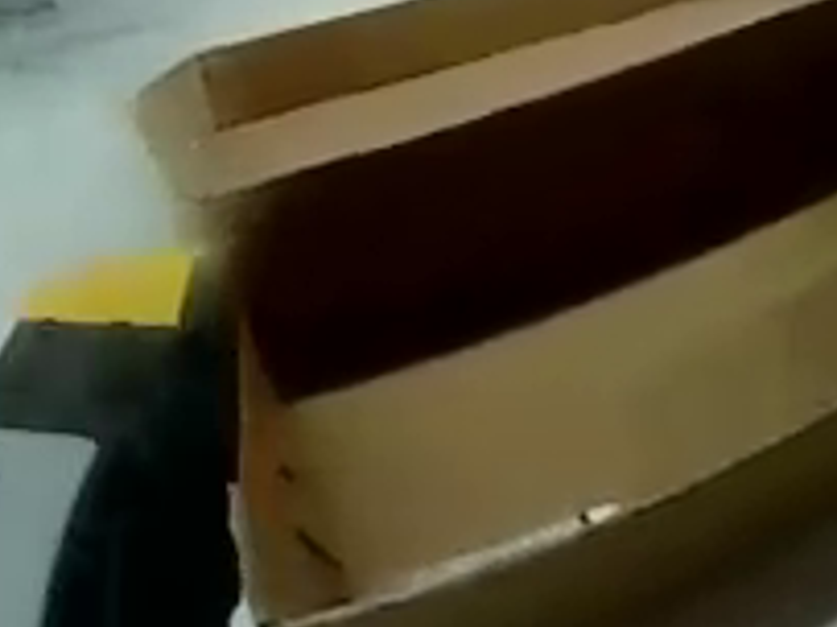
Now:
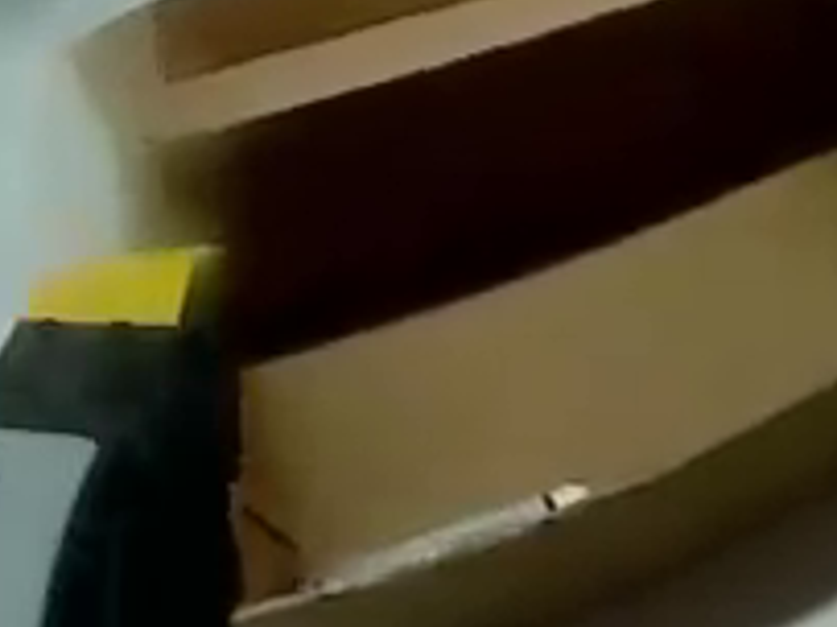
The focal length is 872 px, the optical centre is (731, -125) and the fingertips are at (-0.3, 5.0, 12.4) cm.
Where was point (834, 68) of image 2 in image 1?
out of view
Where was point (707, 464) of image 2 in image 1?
[734, 476]
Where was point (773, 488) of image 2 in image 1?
[795, 502]
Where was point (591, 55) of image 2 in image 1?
[617, 105]
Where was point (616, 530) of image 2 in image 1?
[652, 541]
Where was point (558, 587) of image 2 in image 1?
[595, 599]
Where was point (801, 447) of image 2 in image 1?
[821, 463]
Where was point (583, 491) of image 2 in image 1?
[617, 508]
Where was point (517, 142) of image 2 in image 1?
[548, 188]
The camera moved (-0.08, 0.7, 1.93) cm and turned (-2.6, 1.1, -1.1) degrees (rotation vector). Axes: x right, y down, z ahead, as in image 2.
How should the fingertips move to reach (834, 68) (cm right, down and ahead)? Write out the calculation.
In image 1: out of view, so can't triangulate
Depth by eye ≈ 36.1 cm
Right of the camera ≈ 4.4 cm
Down from the camera ≈ 8.1 cm
From the fingertips = (right, down, depth) - fingertips = (4.4, 8.1, 36.1) - (-0.3, 5.0, 12.4) = (4.7, 3.1, 23.7) cm
If I closed now, would that point be between the fingertips? no
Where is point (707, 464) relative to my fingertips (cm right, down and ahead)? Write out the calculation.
In image 1: (734, 476)
Lens distortion: too large to triangulate
Depth by eye ≈ 16.3 cm
Right of the camera ≈ -0.5 cm
Down from the camera ≈ 13.2 cm
From the fingertips = (right, down, depth) - fingertips = (-0.5, 13.2, 16.3) - (-0.3, 5.0, 12.4) = (-0.2, 8.2, 3.9) cm
If I closed now, would that point be between the fingertips? no
